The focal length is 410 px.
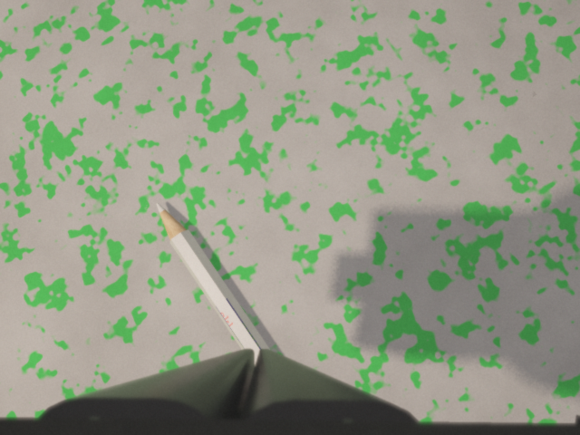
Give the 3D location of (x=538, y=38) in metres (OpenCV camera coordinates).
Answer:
(0.116, -0.084, 0.193)

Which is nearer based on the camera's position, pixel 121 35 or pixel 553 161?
pixel 553 161

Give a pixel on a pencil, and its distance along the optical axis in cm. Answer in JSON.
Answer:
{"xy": [212, 285], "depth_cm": 18.6}

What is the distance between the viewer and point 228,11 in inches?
8.11

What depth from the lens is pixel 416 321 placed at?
0.188 meters

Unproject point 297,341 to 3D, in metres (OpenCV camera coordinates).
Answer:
(0.004, 0.057, 0.191)

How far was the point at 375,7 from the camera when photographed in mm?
200

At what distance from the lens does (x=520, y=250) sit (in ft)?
0.612

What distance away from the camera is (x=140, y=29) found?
0.686 ft

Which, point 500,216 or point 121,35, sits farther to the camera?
point 121,35

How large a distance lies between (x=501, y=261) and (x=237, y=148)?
0.133m

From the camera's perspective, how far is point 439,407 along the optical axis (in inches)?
7.25

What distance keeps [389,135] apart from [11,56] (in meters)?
0.197

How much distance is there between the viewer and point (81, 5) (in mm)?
213

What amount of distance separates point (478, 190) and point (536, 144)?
3.4 cm

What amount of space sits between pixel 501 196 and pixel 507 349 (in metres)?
0.069

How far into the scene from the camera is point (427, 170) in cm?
19.3
